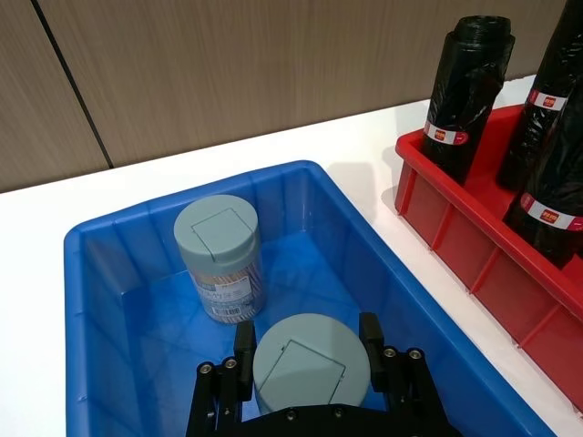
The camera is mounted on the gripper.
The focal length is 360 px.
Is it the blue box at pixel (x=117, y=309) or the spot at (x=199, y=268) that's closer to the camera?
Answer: The spot at (x=199, y=268)
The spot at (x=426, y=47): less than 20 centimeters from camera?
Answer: No
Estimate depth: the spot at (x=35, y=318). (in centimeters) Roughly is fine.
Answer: 27 centimeters
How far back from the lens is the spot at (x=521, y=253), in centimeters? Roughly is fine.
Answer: 21 centimeters
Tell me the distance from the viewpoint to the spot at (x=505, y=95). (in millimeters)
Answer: 517 millimeters
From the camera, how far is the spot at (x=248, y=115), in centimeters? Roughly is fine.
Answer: 41 centimeters
